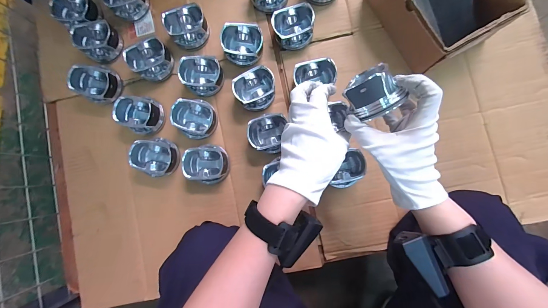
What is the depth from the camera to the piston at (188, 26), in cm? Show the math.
Edge pixels: (179, 7), (194, 50)
True size parallel to the image plane ≈ 8.9 cm
Apparent size = √((194 − 179)² + (50 − 7)²) = 46 px
Focal length ≈ 250 px
Distance = focal length × true size / apparent size = 250 × 8.9 / 46 = 48.4 cm
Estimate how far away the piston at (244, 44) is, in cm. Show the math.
Edge pixels: (241, 22), (241, 66)
True size parallel to the image plane ≈ 8.4 cm
Apparent size = 66 − 22 = 44 px
Distance = focal length × true size / apparent size = 250 × 8.4 / 44 = 47.7 cm
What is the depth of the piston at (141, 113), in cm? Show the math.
Edge pixels: (111, 115), (164, 116)
True size parallel to the image plane ≈ 10.3 cm
Apparent size = √((164 − 111)² + (116 − 115)²) = 53 px
Distance = focal length × true size / apparent size = 250 × 10.3 / 53 = 48.6 cm
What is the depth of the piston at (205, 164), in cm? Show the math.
Edge pixels: (181, 164), (230, 164)
True size parallel to the image plane ≈ 9.1 cm
Apparent size = 230 − 181 = 49 px
Distance = focal length × true size / apparent size = 250 × 9.1 / 49 = 46.4 cm
